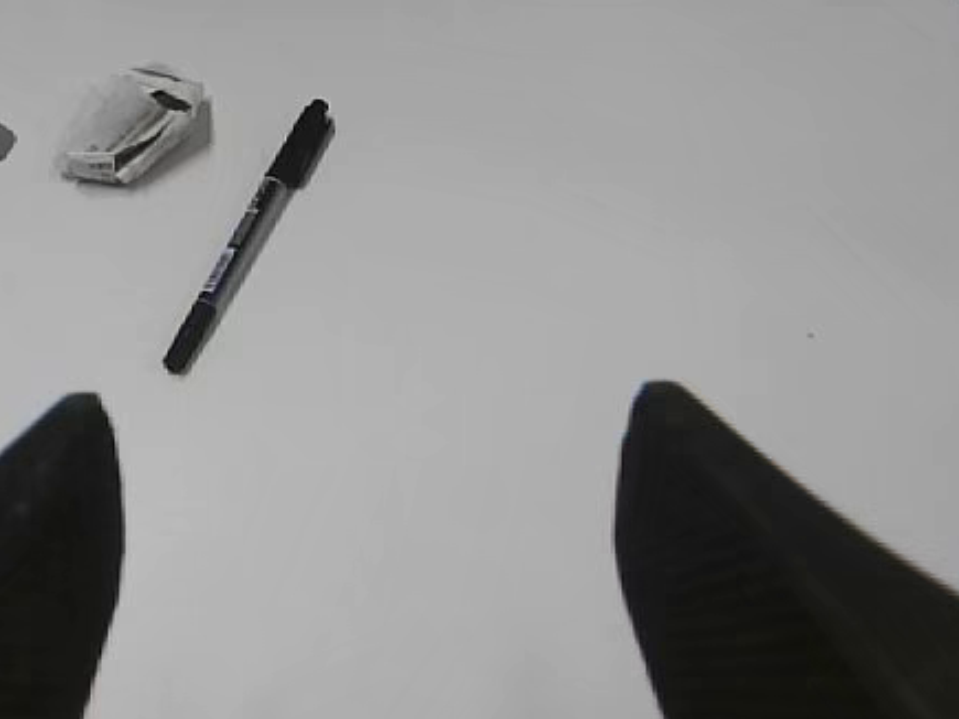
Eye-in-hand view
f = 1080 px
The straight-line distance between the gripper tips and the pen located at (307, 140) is 336 millimetres.
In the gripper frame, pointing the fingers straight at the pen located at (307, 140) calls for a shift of 23 millimetres to the left and 71 millimetres down.
